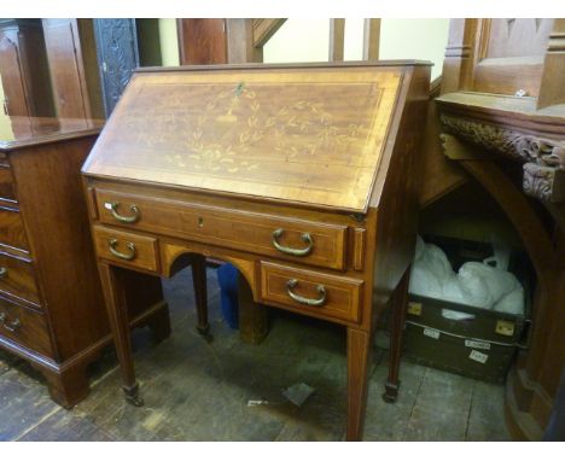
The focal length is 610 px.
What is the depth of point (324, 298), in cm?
146.4
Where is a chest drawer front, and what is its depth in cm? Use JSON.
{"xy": [229, 227], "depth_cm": 153.7}
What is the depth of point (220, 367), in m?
2.28
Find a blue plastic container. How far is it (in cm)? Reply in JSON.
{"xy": [228, 293], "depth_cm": 252.4}
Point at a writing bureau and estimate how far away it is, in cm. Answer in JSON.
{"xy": [267, 192], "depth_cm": 145.7}
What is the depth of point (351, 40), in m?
3.08
